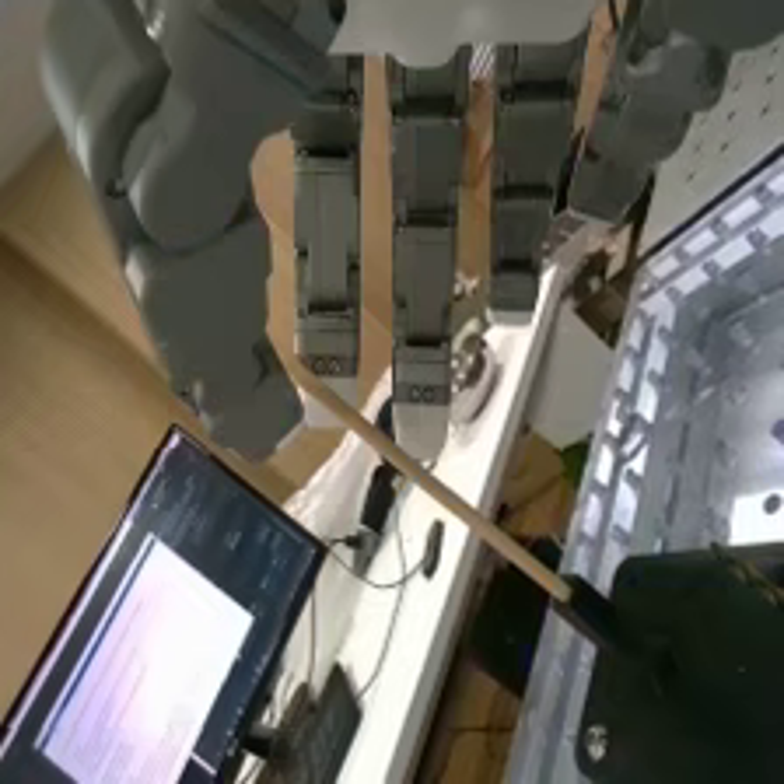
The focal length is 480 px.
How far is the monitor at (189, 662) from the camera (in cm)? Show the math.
Physical span ~ 32.2 cm
Edges: (78, 599), (260, 702)
Span in pixels = sqrt((260 - 78)**2 + (702 - 599)**2) = 209 px
Distance from the camera = focal length * physical span / span in pixels = 480 * 32.2 / 209 = 74.0 cm
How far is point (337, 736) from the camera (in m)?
0.591
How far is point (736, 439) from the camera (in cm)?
20.1
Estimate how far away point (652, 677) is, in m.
0.169
